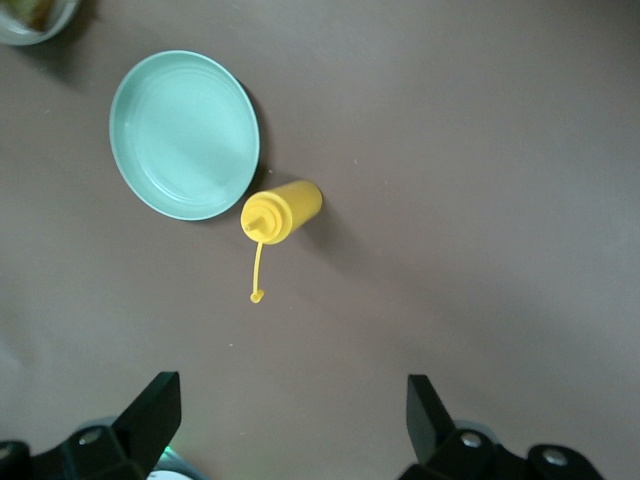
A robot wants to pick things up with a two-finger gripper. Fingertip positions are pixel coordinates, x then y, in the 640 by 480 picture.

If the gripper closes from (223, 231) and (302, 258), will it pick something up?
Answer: No

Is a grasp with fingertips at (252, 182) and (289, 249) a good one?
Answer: Yes

